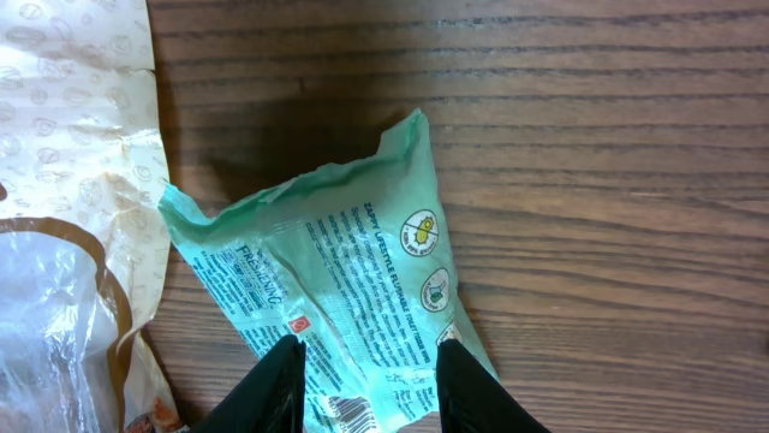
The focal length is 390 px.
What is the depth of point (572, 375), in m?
0.164
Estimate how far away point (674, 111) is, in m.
0.122
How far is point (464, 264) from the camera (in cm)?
14.2
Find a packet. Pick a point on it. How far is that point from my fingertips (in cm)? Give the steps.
Where the fingertips would meet: at (380, 358), depth ≈ 9.5 cm
Packet: at (321, 262), depth ≈ 10.7 cm
Ahead = object depth - fingertip depth = 10.7 - 9.5 = 1.2 cm
Right of the fingertips ≈ -1.6 cm
Down from the fingertips ≈ -2.2 cm
Total distance = √(ahead² + right² + down²) = √(1.2² + (-1.6)² + (-2.2)²) = 3.0 cm
